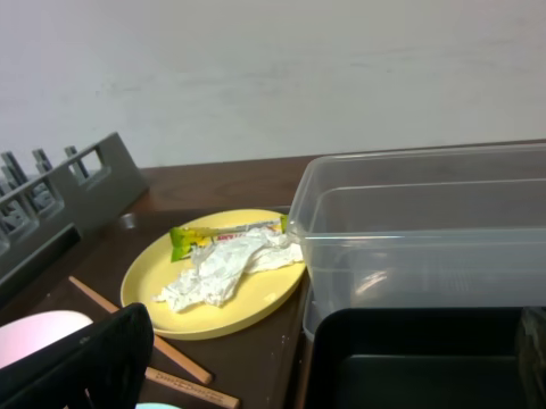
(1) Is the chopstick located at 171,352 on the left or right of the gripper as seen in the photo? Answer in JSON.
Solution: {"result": "left"}
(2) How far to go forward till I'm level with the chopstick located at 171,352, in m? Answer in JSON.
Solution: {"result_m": 0.147}
